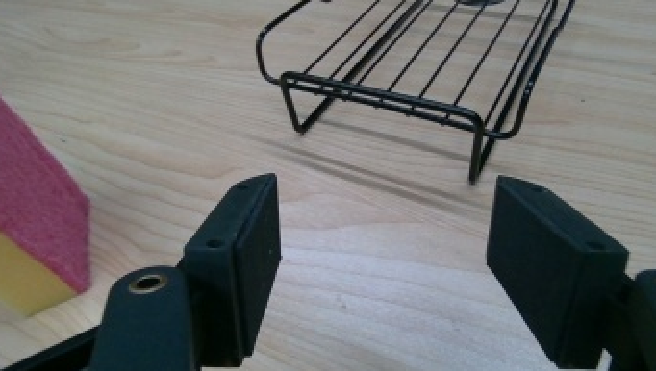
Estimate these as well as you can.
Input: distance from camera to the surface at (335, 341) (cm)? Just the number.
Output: 16.7
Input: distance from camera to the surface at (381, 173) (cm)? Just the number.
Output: 22.4
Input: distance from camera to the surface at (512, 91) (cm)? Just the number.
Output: 24.7
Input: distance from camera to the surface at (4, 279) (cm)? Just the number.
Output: 18.1
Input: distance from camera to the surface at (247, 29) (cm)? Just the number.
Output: 36.6
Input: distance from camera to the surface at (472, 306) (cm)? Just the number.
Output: 16.7
